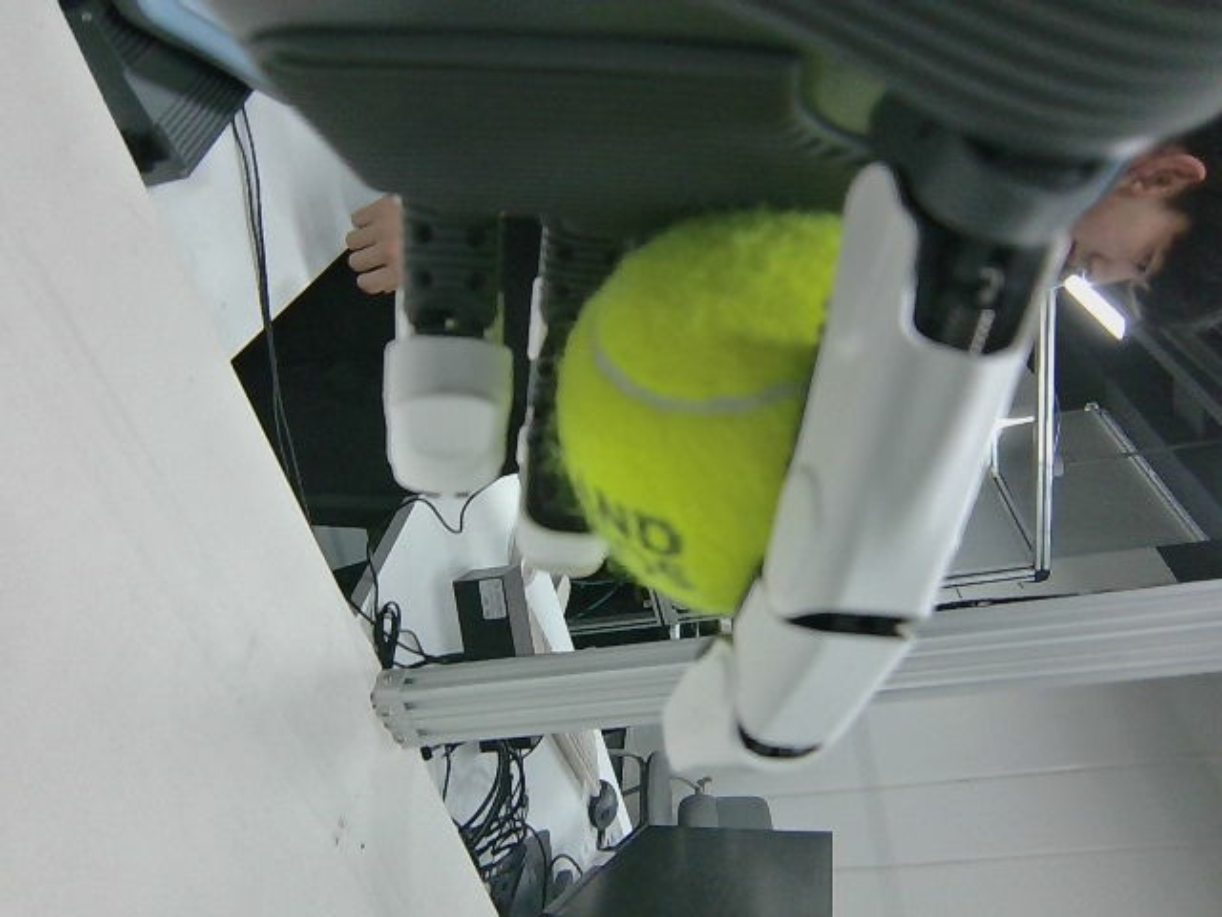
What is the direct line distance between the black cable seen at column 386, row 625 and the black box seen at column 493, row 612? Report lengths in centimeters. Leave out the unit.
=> 23.6
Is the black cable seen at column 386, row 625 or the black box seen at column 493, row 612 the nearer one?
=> black cable
